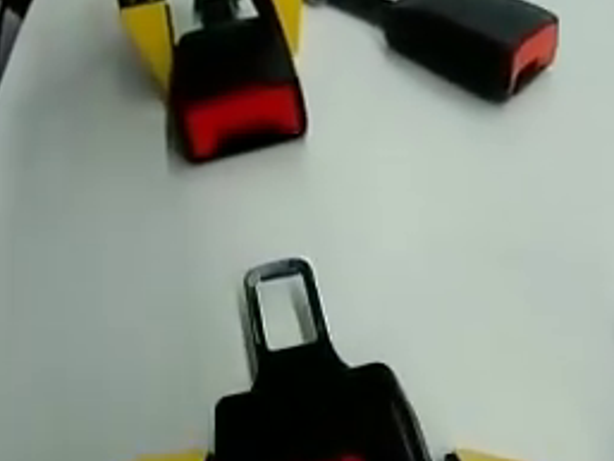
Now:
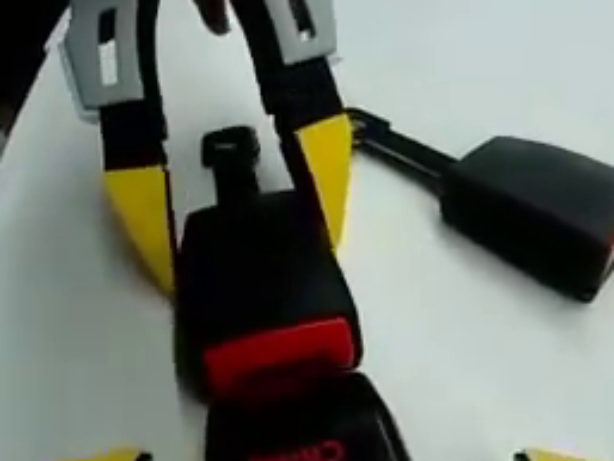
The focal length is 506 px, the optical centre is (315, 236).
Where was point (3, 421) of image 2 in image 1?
[26, 210]
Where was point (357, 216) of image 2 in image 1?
[313, 41]
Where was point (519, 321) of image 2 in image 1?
[442, 112]
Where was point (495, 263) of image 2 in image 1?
[426, 75]
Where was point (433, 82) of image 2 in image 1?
out of view
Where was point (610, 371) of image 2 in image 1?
[519, 151]
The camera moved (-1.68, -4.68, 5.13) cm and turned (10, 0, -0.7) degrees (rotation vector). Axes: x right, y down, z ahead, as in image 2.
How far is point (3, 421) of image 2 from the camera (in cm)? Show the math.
In image 1: (26, 210)
Lens distortion: too large to triangulate
Estimated depth ≈ 15.3 cm
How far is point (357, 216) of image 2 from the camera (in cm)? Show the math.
In image 1: (313, 41)
Lens distortion: too large to triangulate
Estimated depth ≈ 21.8 cm
